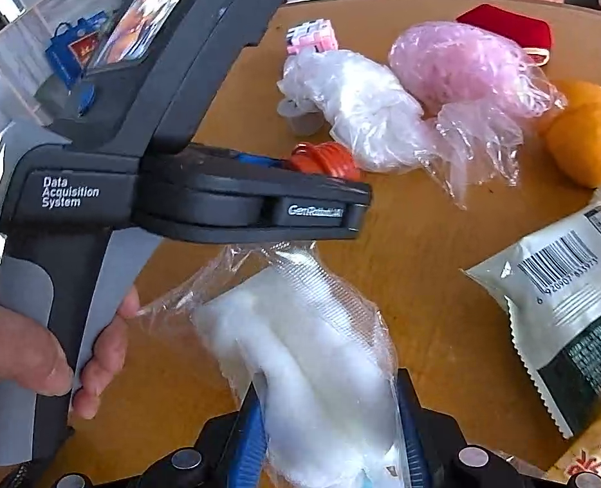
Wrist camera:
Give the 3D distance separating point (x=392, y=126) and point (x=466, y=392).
14.3 centimetres
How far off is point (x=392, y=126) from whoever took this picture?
20.9 centimetres
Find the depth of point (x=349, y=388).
11.0 centimetres
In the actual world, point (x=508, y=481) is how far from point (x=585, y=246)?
11.6 centimetres
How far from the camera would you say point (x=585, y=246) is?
13.3 centimetres
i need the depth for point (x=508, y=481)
5.9 centimetres
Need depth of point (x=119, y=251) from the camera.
10.2 centimetres
